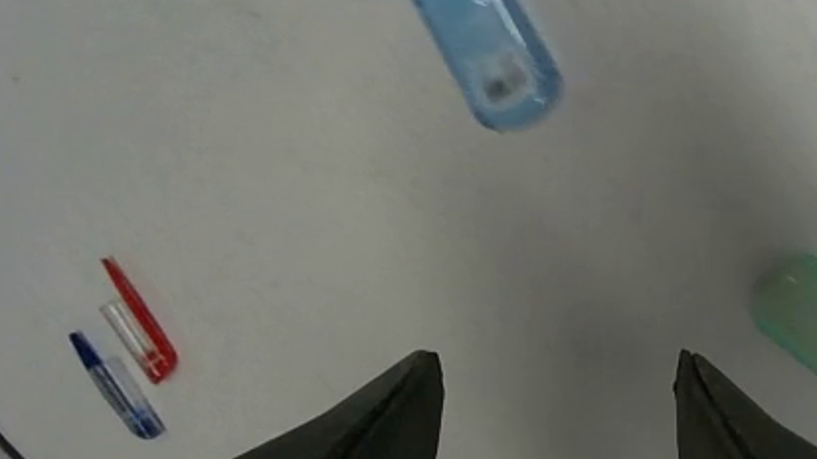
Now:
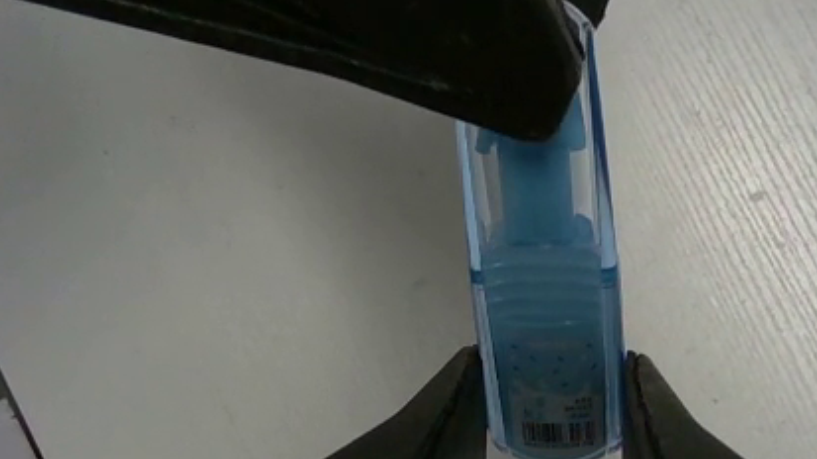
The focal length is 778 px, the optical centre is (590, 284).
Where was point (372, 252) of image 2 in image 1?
out of view
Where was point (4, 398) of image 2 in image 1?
out of view
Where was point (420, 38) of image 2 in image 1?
moved
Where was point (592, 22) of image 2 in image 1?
moved
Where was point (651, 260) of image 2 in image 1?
out of view
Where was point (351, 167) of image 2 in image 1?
out of view
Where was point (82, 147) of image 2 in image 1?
out of view
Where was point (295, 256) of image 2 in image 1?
out of view
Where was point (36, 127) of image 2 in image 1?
out of view
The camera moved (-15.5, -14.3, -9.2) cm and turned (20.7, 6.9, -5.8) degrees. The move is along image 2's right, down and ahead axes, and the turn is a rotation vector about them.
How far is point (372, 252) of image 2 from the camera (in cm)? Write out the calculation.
Match in image 1: out of view, so can't triangulate
Estimated depth ≈ 35.0 cm
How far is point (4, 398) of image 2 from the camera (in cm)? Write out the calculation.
Match in image 1: out of view, so can't triangulate
Estimated depth ≈ 36.7 cm
